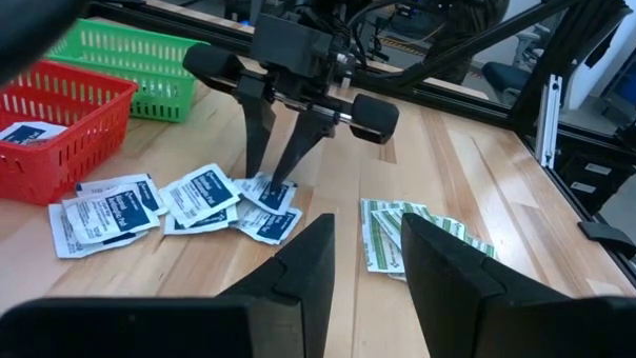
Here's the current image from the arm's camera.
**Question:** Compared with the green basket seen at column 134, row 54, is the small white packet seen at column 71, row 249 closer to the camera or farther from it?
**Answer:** closer

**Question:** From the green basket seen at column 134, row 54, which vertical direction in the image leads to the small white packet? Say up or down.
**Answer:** down

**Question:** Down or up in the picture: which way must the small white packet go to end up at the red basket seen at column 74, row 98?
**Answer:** up

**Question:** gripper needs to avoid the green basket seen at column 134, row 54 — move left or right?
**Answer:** right

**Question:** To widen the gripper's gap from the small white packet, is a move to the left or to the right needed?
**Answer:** right

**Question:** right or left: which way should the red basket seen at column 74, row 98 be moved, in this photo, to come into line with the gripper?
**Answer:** right

